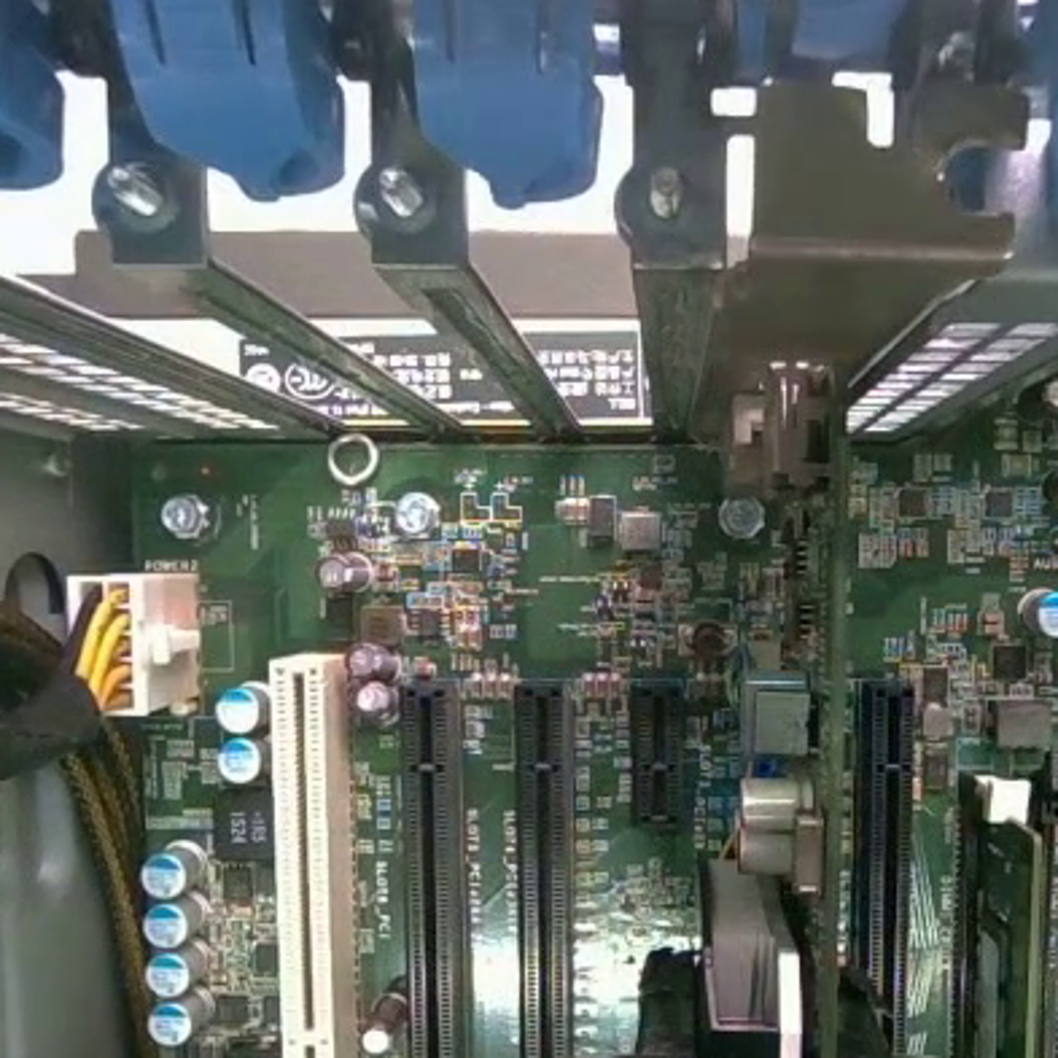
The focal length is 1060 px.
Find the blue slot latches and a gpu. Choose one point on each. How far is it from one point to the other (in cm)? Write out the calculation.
Blue slot latches: at (507, 95), depth ≈ 7.0 cm
Gpu: at (755, 1051), depth ≈ 11.4 cm
Offset across the image ≈ 8.2 cm
Depth offset = 11.4 - 7.0 = 4.4 cm
Total distance = sqrt(offset across the image^2 + depth offset^2) = sqrt(8.2^2 + 4.4^2) = 9.3 cm
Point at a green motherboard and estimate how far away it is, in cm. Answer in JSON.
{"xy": [561, 580], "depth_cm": 19.2}
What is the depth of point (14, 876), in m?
0.169
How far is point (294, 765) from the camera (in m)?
0.182
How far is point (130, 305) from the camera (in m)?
0.100
